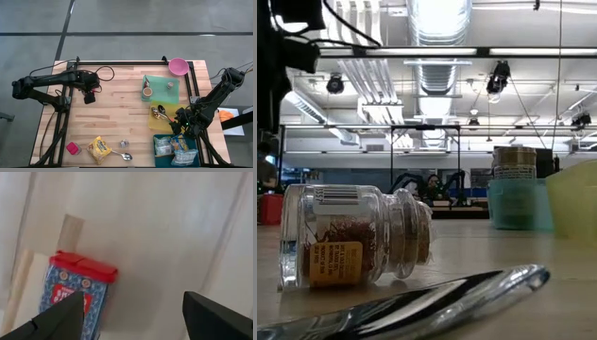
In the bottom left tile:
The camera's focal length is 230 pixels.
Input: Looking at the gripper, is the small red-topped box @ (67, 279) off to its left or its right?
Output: left
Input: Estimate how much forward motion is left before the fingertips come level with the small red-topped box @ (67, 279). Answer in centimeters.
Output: 9.7
